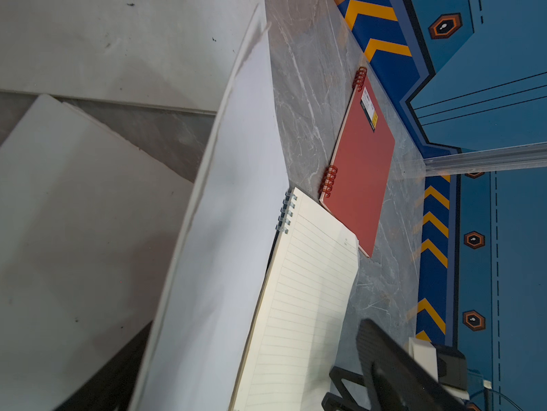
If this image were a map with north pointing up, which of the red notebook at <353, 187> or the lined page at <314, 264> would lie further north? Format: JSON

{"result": "the red notebook"}

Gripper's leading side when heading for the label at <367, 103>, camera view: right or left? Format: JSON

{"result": "right"}

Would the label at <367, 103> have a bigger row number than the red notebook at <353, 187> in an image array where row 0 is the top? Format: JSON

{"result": "no"}

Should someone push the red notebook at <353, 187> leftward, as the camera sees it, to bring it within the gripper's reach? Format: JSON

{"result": "yes"}

